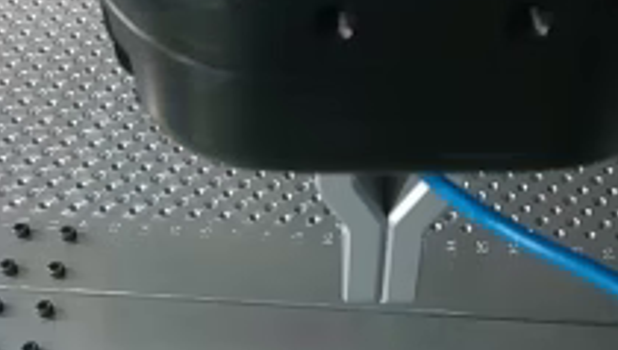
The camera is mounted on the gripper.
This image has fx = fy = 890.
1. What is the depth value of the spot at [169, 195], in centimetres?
60.1
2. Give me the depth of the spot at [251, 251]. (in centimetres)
56.8
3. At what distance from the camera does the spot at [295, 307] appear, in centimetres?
53.9
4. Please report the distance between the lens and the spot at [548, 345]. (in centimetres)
52.1
